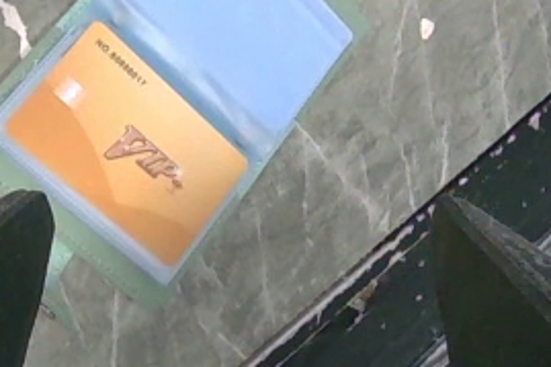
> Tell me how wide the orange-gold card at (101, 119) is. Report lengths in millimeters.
Probably around 53mm.
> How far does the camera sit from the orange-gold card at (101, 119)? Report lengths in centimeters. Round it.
Roughly 30cm.
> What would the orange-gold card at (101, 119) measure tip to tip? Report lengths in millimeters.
I'd say 85mm.
